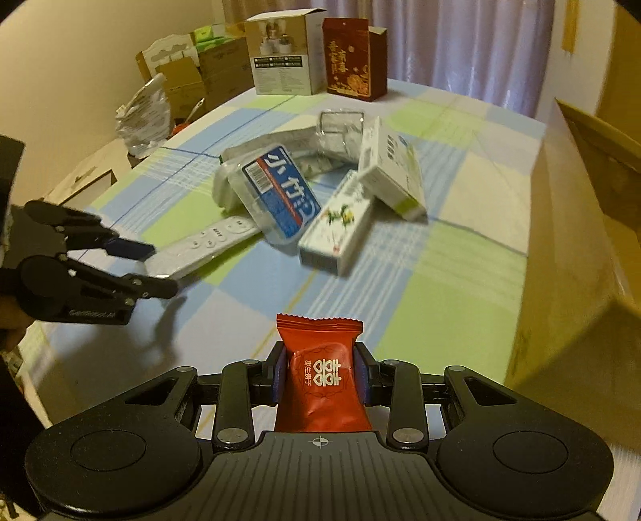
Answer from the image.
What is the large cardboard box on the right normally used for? Packing, storing or shipping things
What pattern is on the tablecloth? It has a checked pattern in blue, green and white.
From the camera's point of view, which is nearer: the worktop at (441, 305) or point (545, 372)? Point (545, 372) is the nearer one.
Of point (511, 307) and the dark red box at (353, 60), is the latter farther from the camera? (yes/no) Yes.
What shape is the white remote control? It is long and narrow with rounded ends.
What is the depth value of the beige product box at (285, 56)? Somewhere near 461 millimeters.
